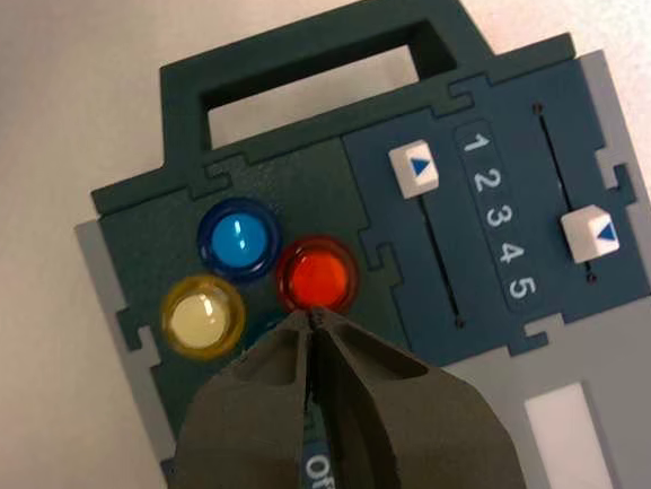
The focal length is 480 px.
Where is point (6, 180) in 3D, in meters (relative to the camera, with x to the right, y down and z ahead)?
(-0.181, -0.037, 0.254)

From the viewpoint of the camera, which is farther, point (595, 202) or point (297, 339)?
point (595, 202)

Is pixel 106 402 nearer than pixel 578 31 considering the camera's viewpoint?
Yes

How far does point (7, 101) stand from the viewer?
25.2 cm

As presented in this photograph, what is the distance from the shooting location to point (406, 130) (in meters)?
0.190

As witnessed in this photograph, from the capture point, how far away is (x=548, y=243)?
0.651ft

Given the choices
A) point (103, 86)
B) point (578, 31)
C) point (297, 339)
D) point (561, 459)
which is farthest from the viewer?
point (578, 31)

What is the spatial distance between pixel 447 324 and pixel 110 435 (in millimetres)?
202

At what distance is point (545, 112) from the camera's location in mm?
196

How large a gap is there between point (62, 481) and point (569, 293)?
283 millimetres

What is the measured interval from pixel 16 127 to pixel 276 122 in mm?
147

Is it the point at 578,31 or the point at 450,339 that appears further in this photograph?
the point at 578,31

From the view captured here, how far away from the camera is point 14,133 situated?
0.831ft

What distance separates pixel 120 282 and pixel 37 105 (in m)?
0.145

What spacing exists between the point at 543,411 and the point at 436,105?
13.0 cm

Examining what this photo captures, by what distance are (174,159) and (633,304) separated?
0.627ft

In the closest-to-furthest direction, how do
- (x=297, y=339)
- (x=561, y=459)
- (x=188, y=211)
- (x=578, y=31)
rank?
(x=297, y=339) < (x=188, y=211) < (x=561, y=459) < (x=578, y=31)

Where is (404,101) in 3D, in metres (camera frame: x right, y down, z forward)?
(0.030, -0.056, 0.189)

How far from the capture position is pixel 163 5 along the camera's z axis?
0.260 meters

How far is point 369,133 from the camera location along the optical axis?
0.617 feet

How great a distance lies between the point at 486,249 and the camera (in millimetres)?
196

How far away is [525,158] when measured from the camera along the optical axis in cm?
19.6

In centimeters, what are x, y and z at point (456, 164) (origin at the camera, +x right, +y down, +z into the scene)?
(5.0, -3.1, 19.2)
